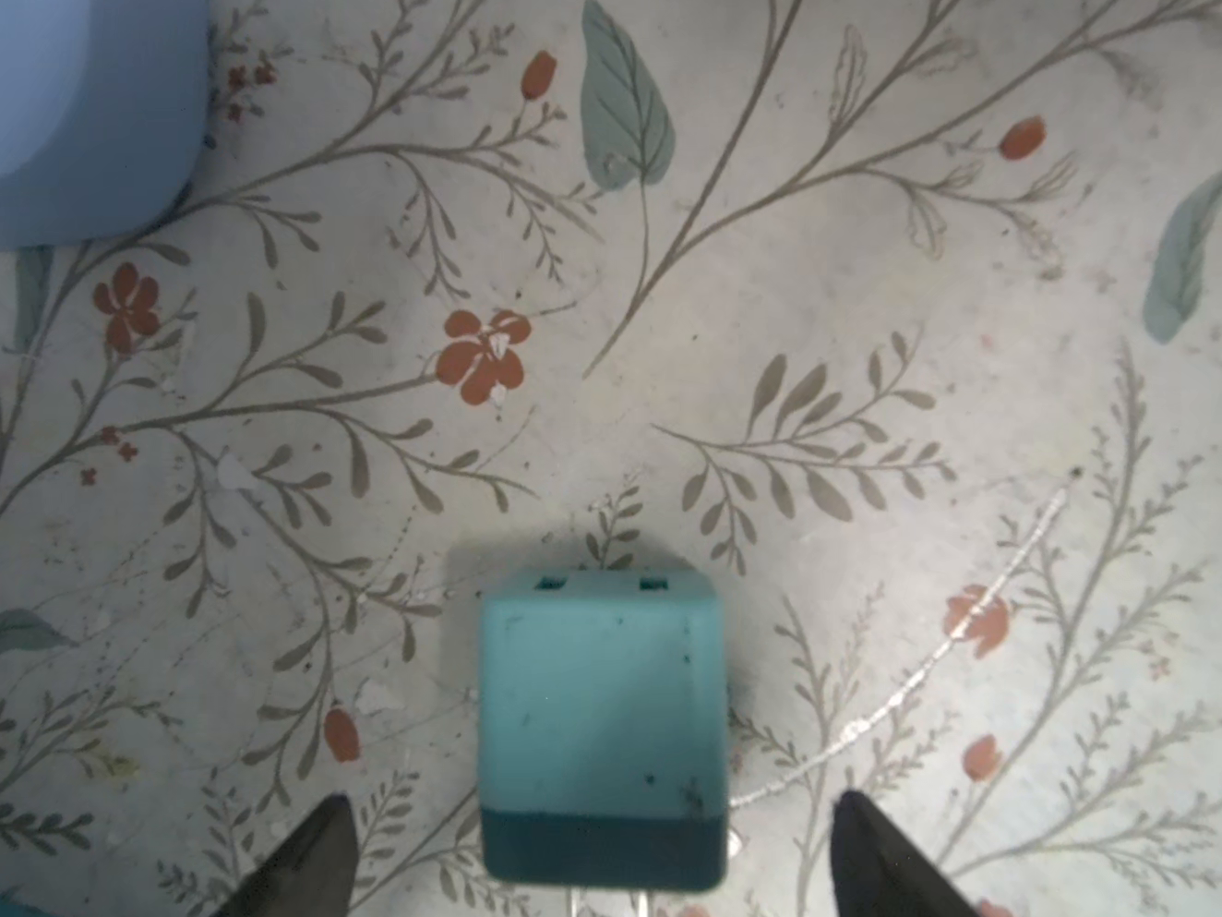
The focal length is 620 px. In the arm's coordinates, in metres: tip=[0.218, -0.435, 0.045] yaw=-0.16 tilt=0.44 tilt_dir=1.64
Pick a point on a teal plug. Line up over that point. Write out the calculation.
Teal plug: pixel (601, 737)
Where the gripper would land: (591, 806)
Offset right in the picture: about 0.001 m
Offset up in the picture: about 0.011 m
Picture right, in the arm's axes = (cos(yaw), sin(yaw)) = (cos(-0.16), sin(-0.16)) = (0.987, -0.159)
Picture up, in the arm's axes = (-sin(yaw), cos(yaw)) = (0.159, 0.987)
Move = offset right * picture right + offset up * picture up = 0.001 * (0.987, -0.159) + 0.011 * (0.159, 0.987) = (0.003, 0.011) m
Goal = tip + move = (0.218, -0.435) + (0.003, 0.011) = (0.221, -0.424) m
Distance to move = sqrt(0.003^2 + 0.011^2) = 0.011 m
Lined up to begin with (within 0.02 m)? 0.011 < 0.02, so yes
